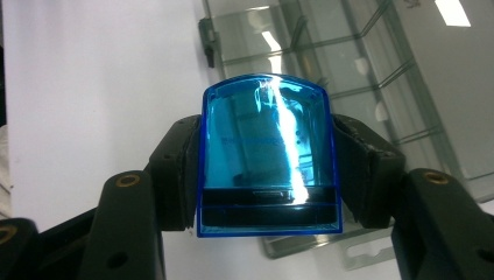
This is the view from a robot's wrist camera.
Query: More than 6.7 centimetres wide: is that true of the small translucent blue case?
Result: No.
